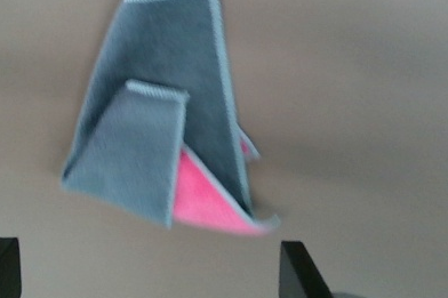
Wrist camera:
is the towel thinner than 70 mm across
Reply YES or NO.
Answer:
NO
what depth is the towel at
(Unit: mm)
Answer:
About 320 mm
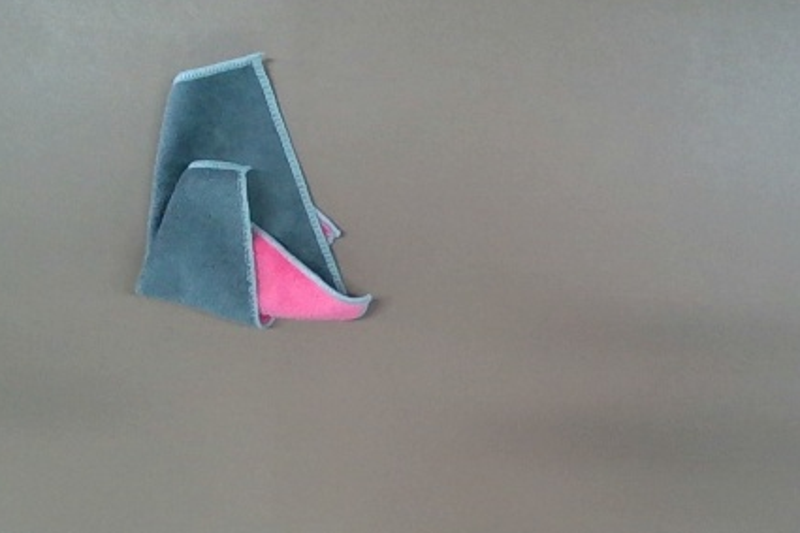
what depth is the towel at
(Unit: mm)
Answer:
About 531 mm
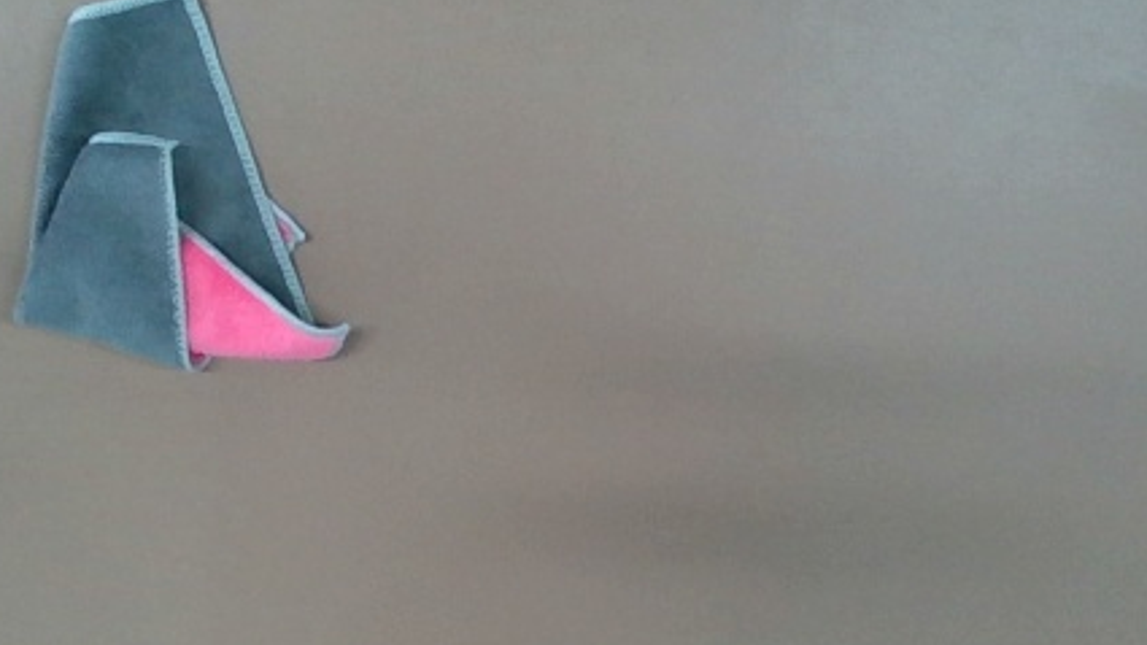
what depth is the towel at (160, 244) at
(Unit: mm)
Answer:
About 533 mm
